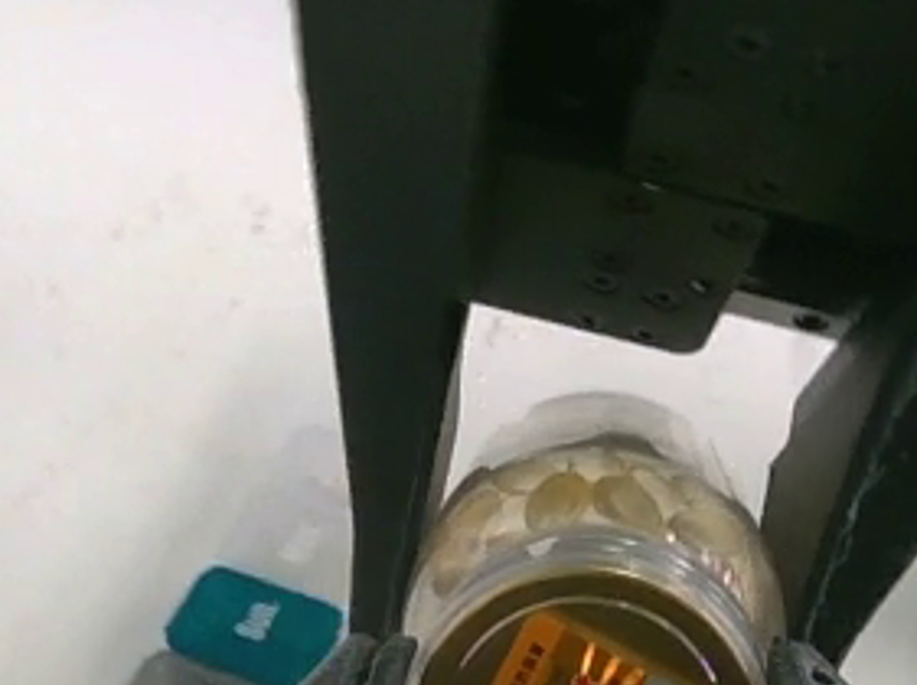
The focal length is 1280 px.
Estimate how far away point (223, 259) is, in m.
0.441
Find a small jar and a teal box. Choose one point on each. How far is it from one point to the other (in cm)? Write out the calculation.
Small jar: at (595, 614), depth ~ 13.3 cm
Teal box: at (239, 624), depth ~ 32.1 cm
Offset in the image plane ~ 9.0 cm
Depth offset = 32.1 - 13.3 = 18.8 cm
Distance = sqrt(offset in the image plane**2 + depth offset**2) = sqrt(9.0**2 + 18.8**2) = 20.8 cm
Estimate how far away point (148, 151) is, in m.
0.469
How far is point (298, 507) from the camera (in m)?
0.380
